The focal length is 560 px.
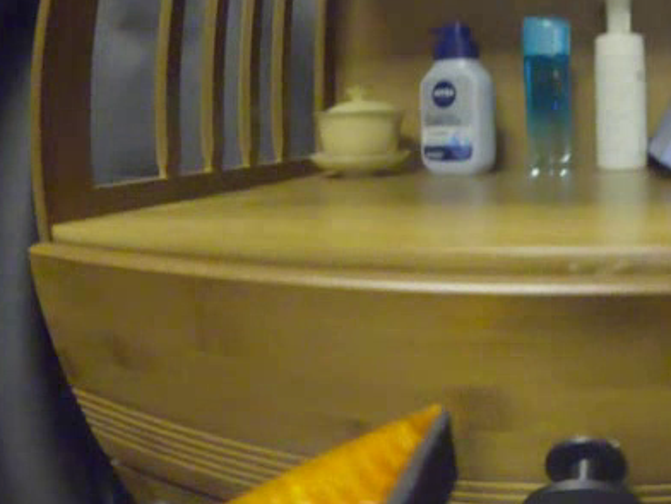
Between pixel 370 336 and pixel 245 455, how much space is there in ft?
0.325

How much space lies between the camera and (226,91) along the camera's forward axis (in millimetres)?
428

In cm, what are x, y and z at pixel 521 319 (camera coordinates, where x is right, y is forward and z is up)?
(5.4, 16.0, -2.4)

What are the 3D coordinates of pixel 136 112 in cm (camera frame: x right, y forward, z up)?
(-26.1, 64.3, 17.6)

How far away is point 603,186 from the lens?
1.022 ft

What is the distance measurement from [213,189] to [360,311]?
256 millimetres

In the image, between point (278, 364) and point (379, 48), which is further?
point (379, 48)

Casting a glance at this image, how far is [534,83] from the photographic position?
0.403 meters

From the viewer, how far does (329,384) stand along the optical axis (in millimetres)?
196

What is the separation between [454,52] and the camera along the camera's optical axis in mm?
414

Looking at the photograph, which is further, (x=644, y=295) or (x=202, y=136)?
(x=202, y=136)

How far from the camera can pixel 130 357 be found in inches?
9.80

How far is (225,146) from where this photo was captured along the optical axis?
43.5 centimetres

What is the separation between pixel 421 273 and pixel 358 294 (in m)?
0.022

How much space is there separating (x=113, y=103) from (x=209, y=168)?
1.072 feet

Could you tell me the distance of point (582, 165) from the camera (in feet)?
1.441

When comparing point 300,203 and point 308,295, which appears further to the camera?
point 300,203

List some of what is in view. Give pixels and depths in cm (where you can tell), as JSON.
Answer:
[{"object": "small lidded cup", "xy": [360, 131], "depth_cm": 45.5}, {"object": "teal bottle", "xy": [545, 93], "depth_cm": 40.4}, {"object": "closed drawer", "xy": [305, 366], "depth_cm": 19.8}, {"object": "blue cap", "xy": [456, 45], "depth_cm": 41.2}, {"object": "round dark knob", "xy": [584, 498], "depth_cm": 12.4}, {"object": "countertop", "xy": [545, 222]}]
